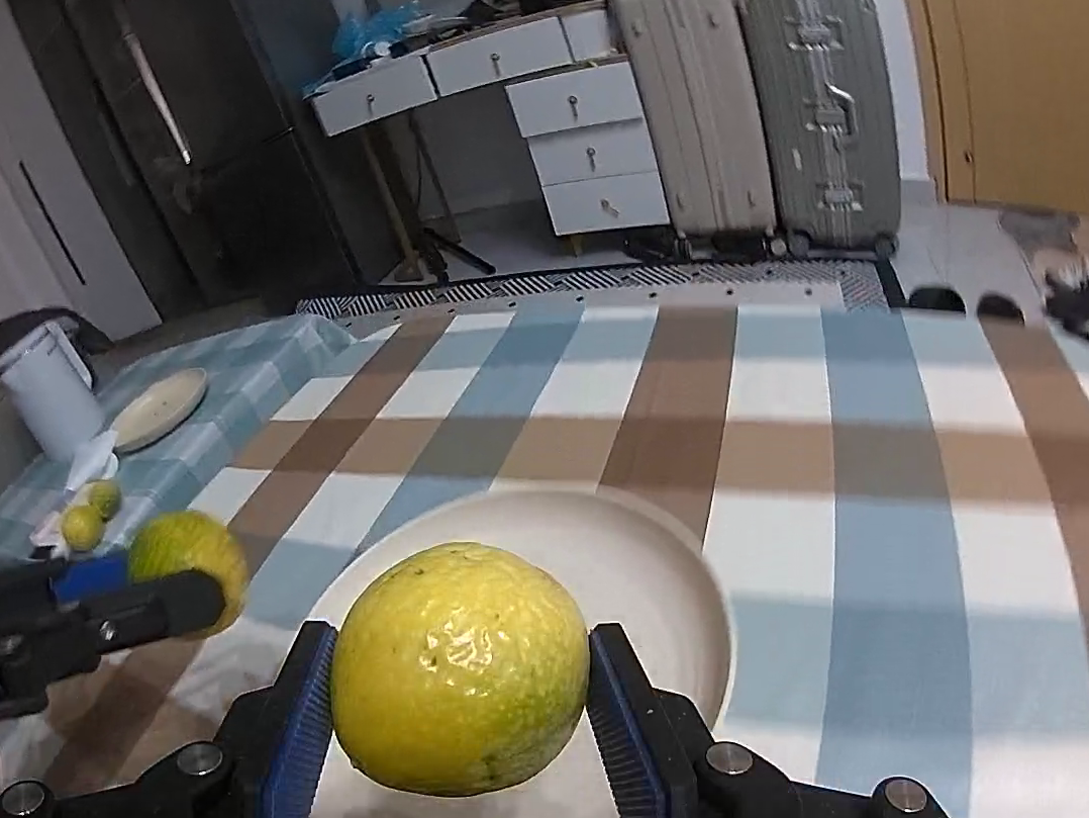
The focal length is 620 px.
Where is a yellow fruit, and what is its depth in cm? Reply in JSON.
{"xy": [463, 654], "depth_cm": 9.6}
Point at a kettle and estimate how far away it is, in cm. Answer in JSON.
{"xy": [47, 380], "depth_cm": 91.7}
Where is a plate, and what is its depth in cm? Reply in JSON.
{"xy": [620, 554], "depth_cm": 28.1}
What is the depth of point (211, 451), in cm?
80.0
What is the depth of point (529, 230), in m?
2.055
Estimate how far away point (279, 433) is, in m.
0.514
